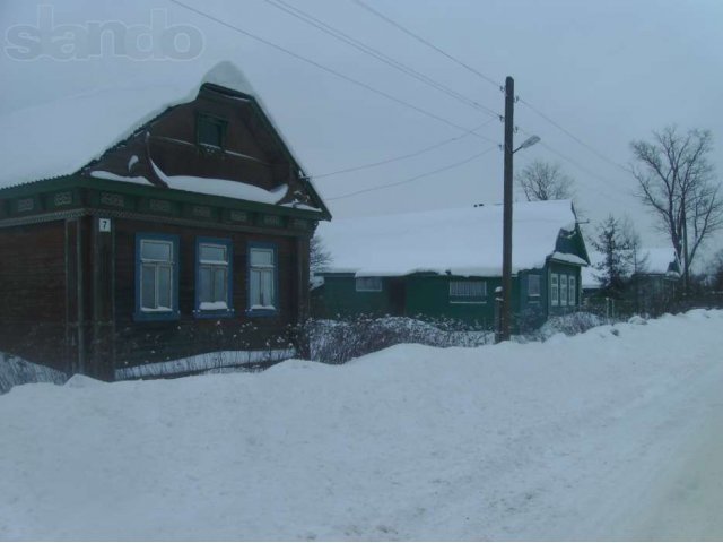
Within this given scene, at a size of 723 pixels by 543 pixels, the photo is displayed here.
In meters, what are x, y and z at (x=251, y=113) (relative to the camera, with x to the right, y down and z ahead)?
(-2.54, -3.64, 15.68)

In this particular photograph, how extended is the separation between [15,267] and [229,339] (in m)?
4.51

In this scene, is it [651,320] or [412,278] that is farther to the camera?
[412,278]

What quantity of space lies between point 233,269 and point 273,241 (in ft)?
4.94

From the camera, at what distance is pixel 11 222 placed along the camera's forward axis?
13.6 metres

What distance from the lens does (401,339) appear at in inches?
538

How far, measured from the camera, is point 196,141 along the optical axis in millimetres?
14336

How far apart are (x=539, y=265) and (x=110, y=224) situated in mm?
19554

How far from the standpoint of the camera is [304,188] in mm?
16906

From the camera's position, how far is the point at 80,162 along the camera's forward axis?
1190cm

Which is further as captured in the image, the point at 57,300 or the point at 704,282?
the point at 704,282

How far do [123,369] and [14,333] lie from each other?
3384 mm

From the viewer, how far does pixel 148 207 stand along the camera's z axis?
1320 cm

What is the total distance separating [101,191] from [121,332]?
102 inches

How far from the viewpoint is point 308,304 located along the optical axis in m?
17.1

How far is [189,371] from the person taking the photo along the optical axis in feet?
37.9

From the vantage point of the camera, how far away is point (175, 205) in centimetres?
1374

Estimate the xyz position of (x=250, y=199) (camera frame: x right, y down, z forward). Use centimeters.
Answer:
(-245, -158, 1499)

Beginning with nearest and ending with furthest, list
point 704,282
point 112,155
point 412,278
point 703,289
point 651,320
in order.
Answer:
point 112,155
point 651,320
point 412,278
point 703,289
point 704,282

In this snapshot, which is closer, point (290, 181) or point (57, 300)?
point (57, 300)

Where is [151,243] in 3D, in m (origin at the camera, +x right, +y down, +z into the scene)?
(-4.15, -0.55, 13.47)

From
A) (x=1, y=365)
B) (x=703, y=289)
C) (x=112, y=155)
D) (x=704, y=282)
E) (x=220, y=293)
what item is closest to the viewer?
(x=1, y=365)

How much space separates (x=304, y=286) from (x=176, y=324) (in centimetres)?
383
